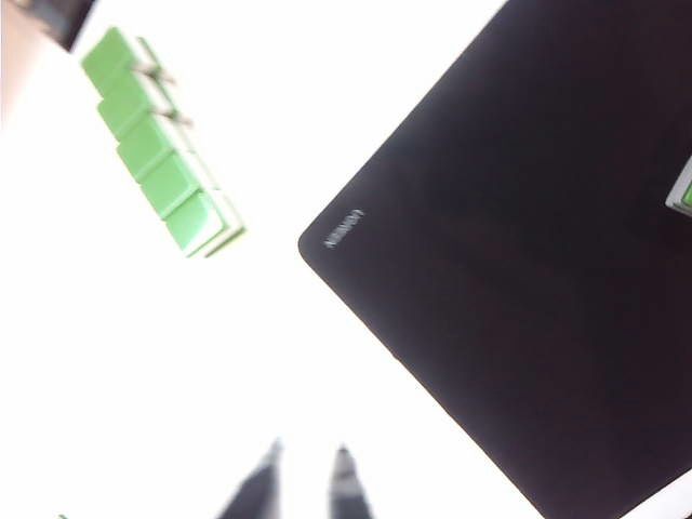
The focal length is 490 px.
| the surface at (425, 319) ↔ the surface at (98, 444) distance | 13 inches |
| farther from lens, the surface at (98, 444) or the surface at (425, 319) | the surface at (98, 444) |
| closest to lens, the surface at (205, 65) or the surface at (586, 468) | the surface at (586, 468) |
| spatial distance the surface at (585, 16) to the surface at (205, 65) | 11 inches |
| closest between the surface at (585, 16) and the surface at (424, 388) | the surface at (585, 16) |
| distance between the surface at (424, 388) and the surface at (586, 468) | 5 inches |
| the surface at (185, 55) z distance from camera | 15 inches |
